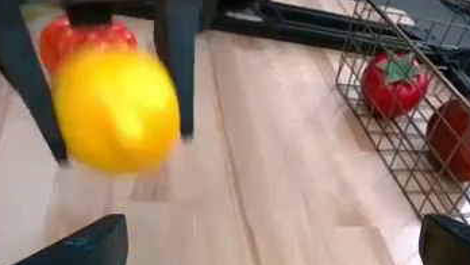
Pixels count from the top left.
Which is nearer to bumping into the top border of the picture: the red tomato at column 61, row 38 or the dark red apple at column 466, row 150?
The red tomato
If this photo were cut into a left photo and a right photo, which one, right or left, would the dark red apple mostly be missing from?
Left
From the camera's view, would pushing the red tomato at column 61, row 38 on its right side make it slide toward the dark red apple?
No
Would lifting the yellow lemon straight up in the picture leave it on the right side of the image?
No
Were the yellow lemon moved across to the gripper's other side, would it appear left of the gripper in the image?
No
